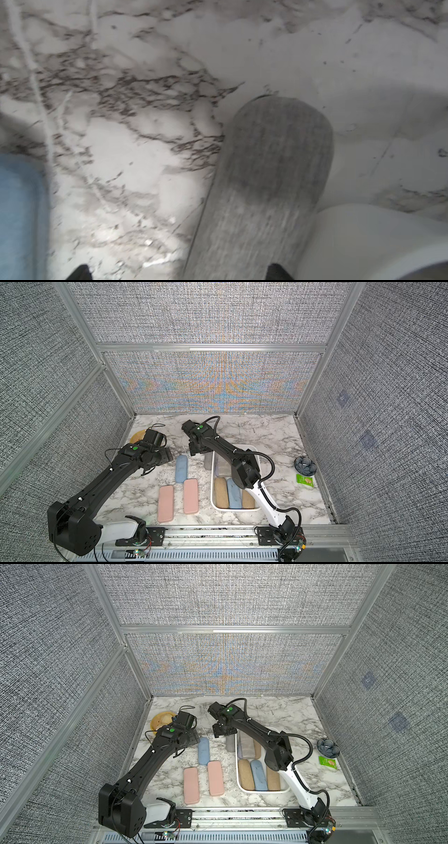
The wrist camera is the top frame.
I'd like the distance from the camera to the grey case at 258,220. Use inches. 5.2 in
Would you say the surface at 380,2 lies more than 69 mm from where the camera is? yes
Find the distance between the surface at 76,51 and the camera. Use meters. 0.134 m
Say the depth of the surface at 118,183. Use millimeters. 148 mm
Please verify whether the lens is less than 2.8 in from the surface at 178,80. no
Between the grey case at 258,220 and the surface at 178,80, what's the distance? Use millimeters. 91 mm
